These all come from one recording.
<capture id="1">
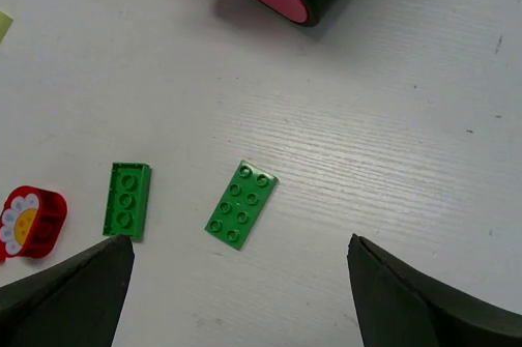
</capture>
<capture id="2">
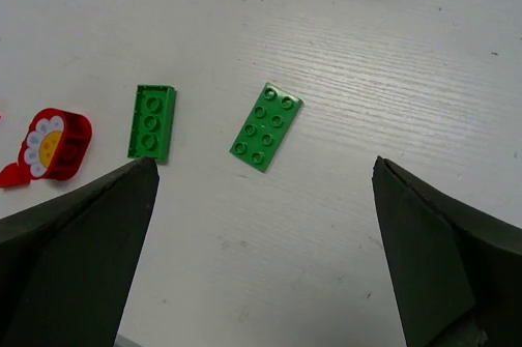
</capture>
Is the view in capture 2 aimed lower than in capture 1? yes
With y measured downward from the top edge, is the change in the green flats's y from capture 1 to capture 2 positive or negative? negative
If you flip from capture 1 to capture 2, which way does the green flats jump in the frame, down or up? up
